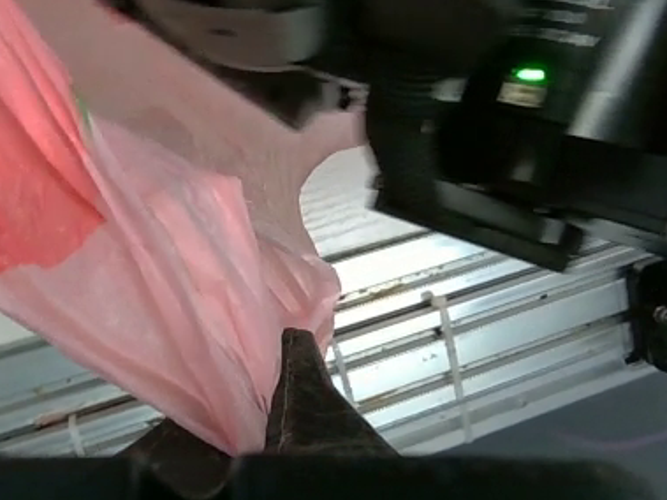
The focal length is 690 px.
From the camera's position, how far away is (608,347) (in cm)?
45.3

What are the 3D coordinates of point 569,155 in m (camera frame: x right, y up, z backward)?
(0.048, 0.019, -0.142)

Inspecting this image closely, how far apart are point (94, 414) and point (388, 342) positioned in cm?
16.9

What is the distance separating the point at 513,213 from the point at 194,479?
0.364ft

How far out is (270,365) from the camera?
120mm

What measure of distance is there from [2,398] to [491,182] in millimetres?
299

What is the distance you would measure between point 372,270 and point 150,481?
358 mm

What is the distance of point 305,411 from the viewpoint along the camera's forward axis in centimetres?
9.7

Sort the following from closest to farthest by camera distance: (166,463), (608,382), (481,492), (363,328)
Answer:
(481,492) → (166,463) → (363,328) → (608,382)

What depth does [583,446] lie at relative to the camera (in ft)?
1.52

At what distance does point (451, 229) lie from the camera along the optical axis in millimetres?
163

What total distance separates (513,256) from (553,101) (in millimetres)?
39

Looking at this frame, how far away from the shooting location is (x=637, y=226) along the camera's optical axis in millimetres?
136

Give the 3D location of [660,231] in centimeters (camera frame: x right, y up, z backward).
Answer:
(6.3, 0.3, -13.4)

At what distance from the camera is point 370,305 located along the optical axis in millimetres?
399

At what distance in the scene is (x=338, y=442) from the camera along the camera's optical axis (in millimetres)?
85

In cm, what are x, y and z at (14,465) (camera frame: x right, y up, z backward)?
(-1.6, -1.1, -3.4)

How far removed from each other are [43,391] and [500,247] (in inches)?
10.96

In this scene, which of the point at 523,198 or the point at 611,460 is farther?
the point at 611,460

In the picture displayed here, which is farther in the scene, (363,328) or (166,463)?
(363,328)

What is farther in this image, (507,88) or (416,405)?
(416,405)

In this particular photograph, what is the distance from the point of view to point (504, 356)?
432 mm

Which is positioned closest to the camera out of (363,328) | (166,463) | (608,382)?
(166,463)
